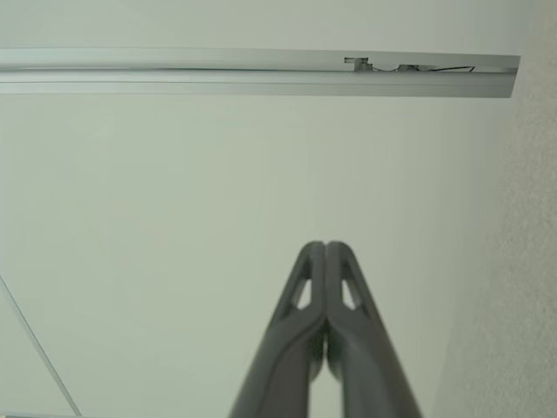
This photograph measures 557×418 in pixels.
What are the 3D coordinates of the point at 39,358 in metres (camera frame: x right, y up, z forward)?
(-0.615, -0.386, 1.140)

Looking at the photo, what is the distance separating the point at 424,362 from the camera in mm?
1010

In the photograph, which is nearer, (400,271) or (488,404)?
(488,404)

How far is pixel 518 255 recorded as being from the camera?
0.297 metres

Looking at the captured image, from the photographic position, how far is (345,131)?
70.3 centimetres

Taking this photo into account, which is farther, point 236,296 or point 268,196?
point 236,296

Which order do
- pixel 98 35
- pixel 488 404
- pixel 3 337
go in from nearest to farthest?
pixel 488 404, pixel 98 35, pixel 3 337

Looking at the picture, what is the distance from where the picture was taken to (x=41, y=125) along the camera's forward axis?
0.770 meters

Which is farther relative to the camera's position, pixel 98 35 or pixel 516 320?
pixel 98 35

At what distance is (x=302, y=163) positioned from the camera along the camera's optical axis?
746 millimetres

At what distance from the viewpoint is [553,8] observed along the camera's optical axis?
27.7 cm

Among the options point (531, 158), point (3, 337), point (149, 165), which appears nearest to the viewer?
point (531, 158)

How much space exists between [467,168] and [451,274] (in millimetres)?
249

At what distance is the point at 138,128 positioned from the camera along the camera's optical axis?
75.2cm

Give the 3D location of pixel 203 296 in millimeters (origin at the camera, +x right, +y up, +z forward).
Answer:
(-165, -193, 959)

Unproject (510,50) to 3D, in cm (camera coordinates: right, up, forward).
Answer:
(34.2, 23.5, 59.7)

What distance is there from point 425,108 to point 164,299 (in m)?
0.686

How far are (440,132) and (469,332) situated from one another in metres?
0.377

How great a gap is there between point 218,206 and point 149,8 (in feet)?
1.116

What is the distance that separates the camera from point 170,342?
1.061 m

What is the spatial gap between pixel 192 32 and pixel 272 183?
0.271 metres

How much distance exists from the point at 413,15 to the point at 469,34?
0.289 ft

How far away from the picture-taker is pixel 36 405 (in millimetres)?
1267
